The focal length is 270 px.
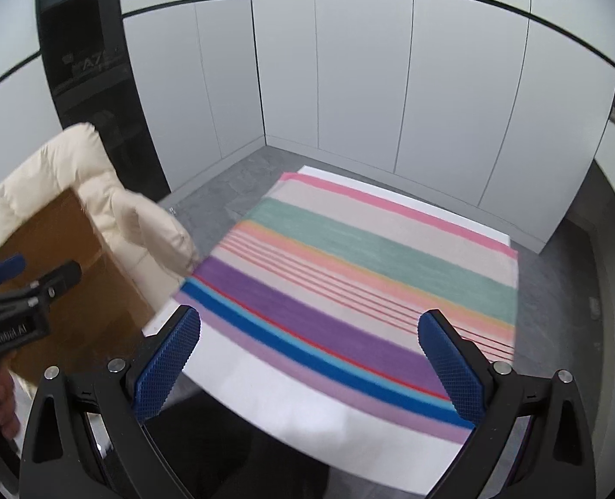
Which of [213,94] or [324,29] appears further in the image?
[213,94]

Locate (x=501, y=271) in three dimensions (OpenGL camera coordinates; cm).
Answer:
(38.4, -5.0, -42.4)

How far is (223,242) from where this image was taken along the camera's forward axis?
1.641 ft

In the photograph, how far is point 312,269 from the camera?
45.3 cm

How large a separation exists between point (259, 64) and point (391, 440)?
1714mm

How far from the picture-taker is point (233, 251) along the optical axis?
1.587 feet

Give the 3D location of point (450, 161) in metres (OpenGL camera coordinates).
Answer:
(0.662, 0.397, -1.049)

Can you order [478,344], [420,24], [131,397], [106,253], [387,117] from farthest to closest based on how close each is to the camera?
[387,117] → [420,24] → [478,344] → [106,253] → [131,397]

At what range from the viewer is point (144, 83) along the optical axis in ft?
2.72

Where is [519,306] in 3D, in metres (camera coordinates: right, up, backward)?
(0.888, -0.257, -0.837)

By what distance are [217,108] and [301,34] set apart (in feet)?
1.97

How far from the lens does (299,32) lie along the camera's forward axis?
1.00 m

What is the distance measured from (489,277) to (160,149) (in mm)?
1362

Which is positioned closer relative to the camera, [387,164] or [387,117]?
[387,117]

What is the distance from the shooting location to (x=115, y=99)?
75.8 cm

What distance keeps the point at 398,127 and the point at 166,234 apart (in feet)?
3.58

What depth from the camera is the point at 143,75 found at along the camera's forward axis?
80.0 centimetres

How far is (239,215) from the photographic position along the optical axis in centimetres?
123.8

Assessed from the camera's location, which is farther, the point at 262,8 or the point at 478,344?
the point at 262,8

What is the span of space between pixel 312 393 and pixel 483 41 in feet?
3.91

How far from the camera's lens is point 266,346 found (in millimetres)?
364

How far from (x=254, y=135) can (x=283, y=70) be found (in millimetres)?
486

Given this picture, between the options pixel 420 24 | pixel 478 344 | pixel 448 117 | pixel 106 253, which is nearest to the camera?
pixel 106 253
